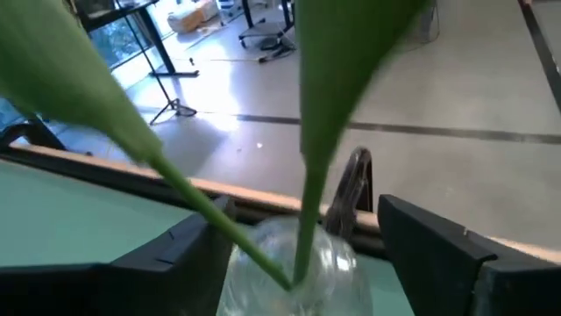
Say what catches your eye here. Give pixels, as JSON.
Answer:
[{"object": "clear glass vase", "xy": [259, 274]}]

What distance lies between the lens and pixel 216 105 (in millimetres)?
2417

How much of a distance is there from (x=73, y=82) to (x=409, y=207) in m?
0.095

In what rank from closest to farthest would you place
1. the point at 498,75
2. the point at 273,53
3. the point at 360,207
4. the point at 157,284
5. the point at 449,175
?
the point at 157,284 < the point at 360,207 < the point at 449,175 < the point at 498,75 < the point at 273,53

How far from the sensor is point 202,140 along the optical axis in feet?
6.708

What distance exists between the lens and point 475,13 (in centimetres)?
276.6

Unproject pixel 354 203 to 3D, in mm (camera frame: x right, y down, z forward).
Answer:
(55, 36, 229)

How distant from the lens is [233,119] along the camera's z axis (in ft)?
7.134

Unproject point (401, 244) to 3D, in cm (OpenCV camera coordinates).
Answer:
(3.6, 2.7, 9.0)

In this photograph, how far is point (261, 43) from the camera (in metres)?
3.357

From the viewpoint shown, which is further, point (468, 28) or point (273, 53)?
point (273, 53)

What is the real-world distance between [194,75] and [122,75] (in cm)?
107.7

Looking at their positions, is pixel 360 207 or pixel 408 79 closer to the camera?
pixel 360 207

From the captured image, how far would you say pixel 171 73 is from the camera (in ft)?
10.519

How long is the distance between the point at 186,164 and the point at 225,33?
9.161ft

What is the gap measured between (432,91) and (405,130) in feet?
1.532

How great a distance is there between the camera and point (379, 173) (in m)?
1.450

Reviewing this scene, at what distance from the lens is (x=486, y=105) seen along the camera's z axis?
65.88 inches
